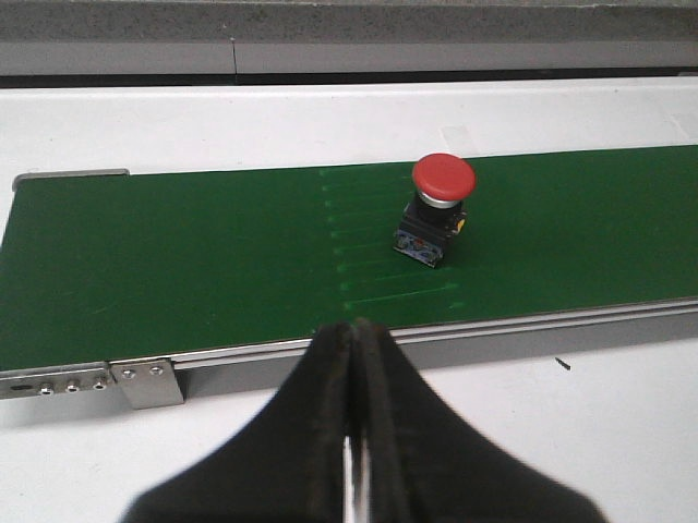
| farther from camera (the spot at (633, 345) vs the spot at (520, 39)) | The spot at (520, 39) |
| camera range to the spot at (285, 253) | 37.0 centimeters |
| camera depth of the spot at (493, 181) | 43.1 centimeters |
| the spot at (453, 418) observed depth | 7.4 centimeters |
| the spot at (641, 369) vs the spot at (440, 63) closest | The spot at (641, 369) |
